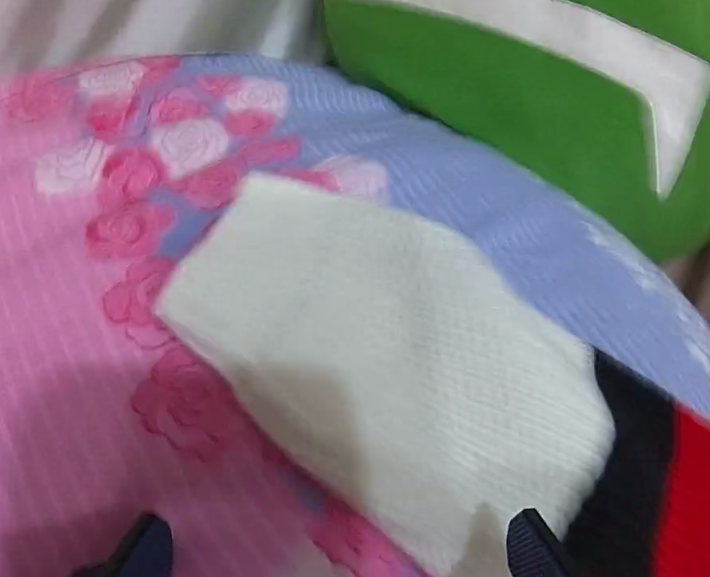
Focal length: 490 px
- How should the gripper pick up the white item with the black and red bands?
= Pinch a fold of it gently and lift slowly, without catching what lies underneath.
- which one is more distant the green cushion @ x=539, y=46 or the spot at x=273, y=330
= green cushion @ x=539, y=46
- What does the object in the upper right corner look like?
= A green cushion with a white stripe
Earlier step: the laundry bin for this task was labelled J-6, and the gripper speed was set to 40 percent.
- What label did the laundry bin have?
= J-6
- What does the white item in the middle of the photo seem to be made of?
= Soft knitted fabric
